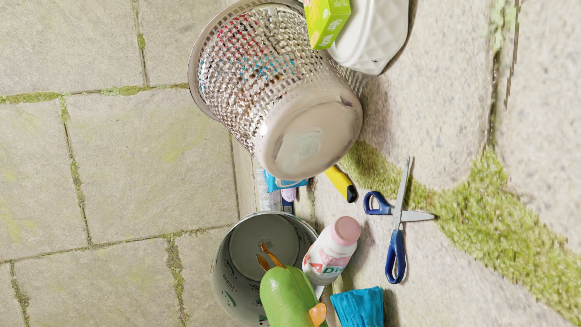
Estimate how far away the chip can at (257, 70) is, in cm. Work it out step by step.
Opposite edges: (199, 73), (295, 65)
True span across the line of sight: about 20.2 cm
Apparent span = sqrt((295 - 199)^2 + (73 - 65)^2) = 96 px
Focal length: about 420 px
Distance from the camera = focal length * true span / apparent span = 420 * 20.2 / 96 = 88.4 cm
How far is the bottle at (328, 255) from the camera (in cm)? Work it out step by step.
Opposite edges: (356, 220), (310, 281)
True span across the line of sight: about 12.1 cm
Apparent span = sqrt((356 - 310)^2 + (281 - 220)^2) = 76 px
Distance from the camera = focal length * true span / apparent span = 420 * 12.1 / 76 = 66.9 cm
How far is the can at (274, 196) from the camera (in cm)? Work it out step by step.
Opposite edges: (261, 167), (266, 211)
True span across the line of sight: about 11.3 cm
Apparent span = sqrt((266 - 261)^2 + (211 - 167)^2) = 44 px
Distance from the camera = focal length * true span / apparent span = 420 * 11.3 / 44 = 107.9 cm
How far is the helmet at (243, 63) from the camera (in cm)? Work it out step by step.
Opposite edges: (252, 10), (252, 104)
True span across the line of sight: about 24.6 cm
Apparent span = 104 - 10 = 94 px
Distance from the camera = focal length * true span / apparent span = 420 * 24.6 / 94 = 109.9 cm
